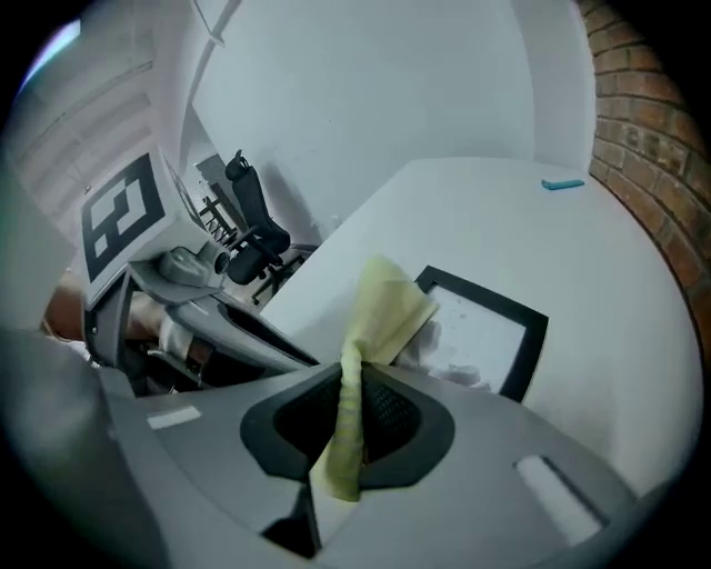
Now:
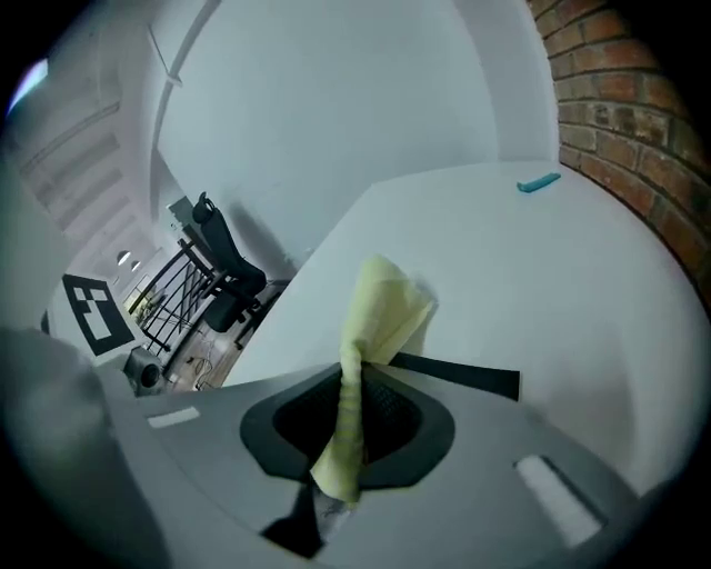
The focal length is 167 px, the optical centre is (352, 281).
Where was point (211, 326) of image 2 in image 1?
[232, 278]
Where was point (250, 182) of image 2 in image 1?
[288, 144]
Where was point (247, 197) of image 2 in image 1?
[282, 158]
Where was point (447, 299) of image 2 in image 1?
[472, 244]
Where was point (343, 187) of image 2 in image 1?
[381, 159]
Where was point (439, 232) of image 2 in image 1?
[470, 204]
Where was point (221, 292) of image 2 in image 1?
[246, 247]
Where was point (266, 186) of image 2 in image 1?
[303, 149]
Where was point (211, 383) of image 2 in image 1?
hidden
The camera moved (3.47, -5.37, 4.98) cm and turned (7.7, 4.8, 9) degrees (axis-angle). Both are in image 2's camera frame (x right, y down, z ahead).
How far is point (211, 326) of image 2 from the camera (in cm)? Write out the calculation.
In image 1: (232, 278)
Lens distortion: too large to triangulate
Estimated depth ≈ 101.7 cm
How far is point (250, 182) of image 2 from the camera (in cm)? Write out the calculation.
In image 1: (288, 144)
Lens distortion: too large to triangulate
Estimated depth ≈ 90.6 cm
